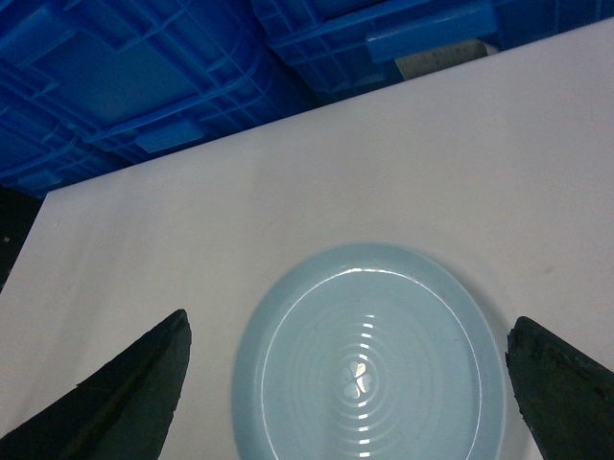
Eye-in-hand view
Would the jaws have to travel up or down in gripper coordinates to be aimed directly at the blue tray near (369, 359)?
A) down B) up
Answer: A)
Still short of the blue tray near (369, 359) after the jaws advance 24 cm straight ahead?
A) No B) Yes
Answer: A)
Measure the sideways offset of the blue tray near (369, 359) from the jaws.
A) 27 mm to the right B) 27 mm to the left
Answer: A)
